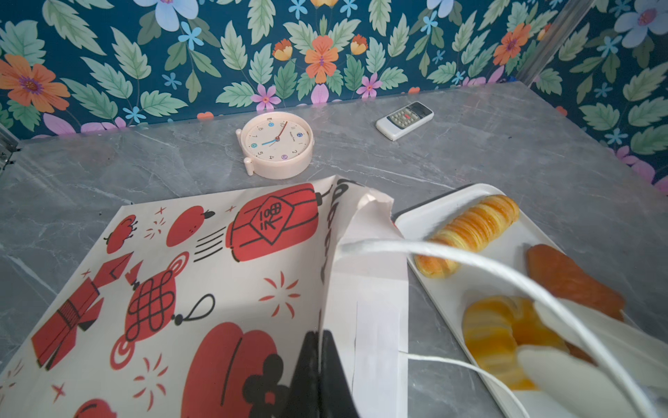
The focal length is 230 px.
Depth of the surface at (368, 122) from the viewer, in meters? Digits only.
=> 0.494
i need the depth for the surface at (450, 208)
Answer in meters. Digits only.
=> 0.380
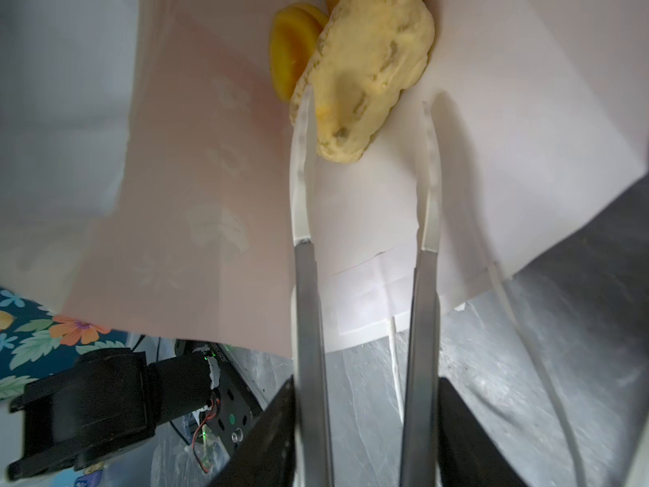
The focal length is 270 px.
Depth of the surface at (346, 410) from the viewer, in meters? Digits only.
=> 0.236
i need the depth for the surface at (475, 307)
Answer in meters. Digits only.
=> 0.165
